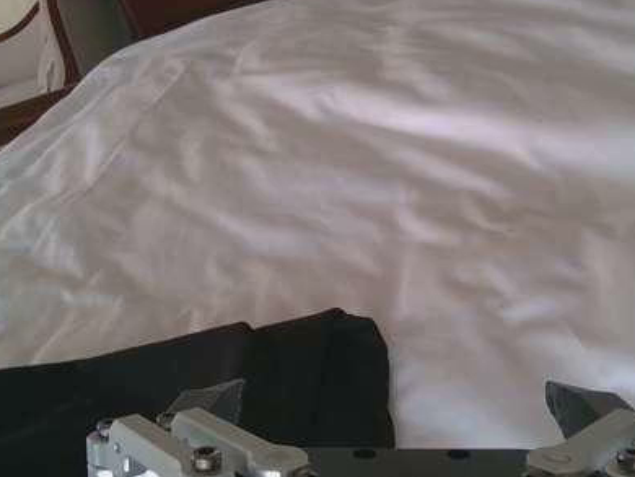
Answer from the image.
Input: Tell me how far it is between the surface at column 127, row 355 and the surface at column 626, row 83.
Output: 18.6 inches
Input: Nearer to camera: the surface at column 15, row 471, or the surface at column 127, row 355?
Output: the surface at column 15, row 471
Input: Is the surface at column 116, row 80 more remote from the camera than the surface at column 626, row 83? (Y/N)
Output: Y
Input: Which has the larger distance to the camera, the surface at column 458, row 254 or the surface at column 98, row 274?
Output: the surface at column 98, row 274
